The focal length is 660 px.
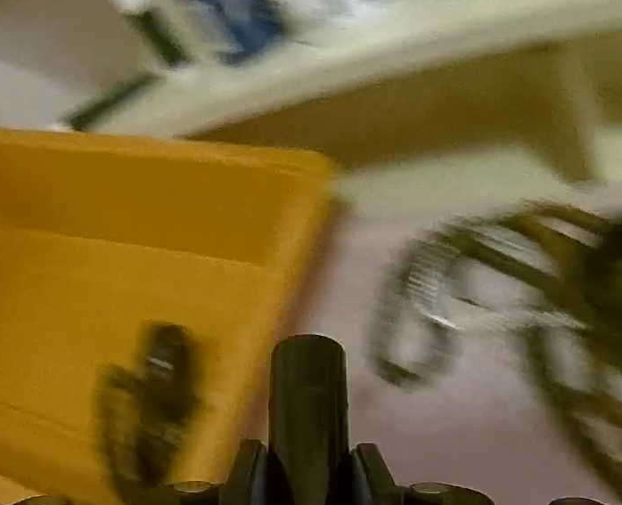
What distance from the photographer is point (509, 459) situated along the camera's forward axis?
0.213 metres

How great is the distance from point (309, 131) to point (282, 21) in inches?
4.09

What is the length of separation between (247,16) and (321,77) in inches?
2.64

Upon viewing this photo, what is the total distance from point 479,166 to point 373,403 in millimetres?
152

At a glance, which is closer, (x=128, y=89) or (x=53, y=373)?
(x=53, y=373)

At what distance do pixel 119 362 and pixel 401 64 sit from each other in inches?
8.06

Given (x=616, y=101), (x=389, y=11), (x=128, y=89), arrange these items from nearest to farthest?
(x=389, y=11), (x=616, y=101), (x=128, y=89)

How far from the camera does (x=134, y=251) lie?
1.277 feet

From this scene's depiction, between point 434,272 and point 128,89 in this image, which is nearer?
point 434,272

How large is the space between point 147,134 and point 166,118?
0.021 m

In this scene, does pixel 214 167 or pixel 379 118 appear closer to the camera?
pixel 214 167

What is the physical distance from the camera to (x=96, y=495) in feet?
0.917

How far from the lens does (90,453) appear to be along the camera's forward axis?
0.979 feet

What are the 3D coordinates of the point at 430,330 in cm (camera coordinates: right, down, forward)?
(5.0, 3.3, 27.4)

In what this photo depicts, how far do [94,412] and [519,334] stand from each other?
0.208 metres

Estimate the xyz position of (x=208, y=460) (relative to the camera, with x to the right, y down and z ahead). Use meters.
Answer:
(-0.037, 0.073, 0.225)

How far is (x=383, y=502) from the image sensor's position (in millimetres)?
94

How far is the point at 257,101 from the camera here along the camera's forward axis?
0.320 metres

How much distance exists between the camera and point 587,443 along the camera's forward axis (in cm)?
20.0

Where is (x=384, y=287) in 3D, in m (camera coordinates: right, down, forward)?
(0.034, 0.016, 0.309)

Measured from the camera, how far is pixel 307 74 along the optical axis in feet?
0.977

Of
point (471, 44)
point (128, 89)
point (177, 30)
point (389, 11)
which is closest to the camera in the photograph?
point (471, 44)

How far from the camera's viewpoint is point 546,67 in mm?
255
